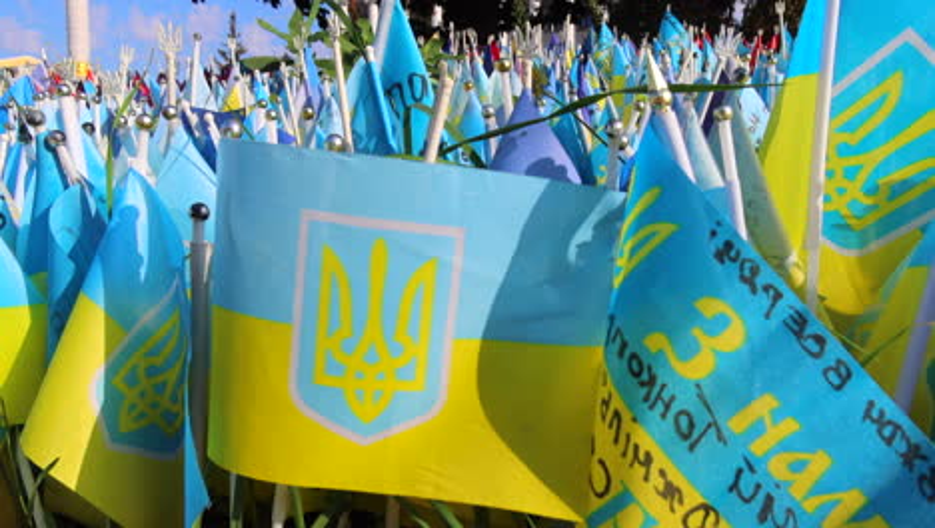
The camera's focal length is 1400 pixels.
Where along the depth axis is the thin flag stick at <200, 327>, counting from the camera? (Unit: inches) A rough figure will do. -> 30 inches.
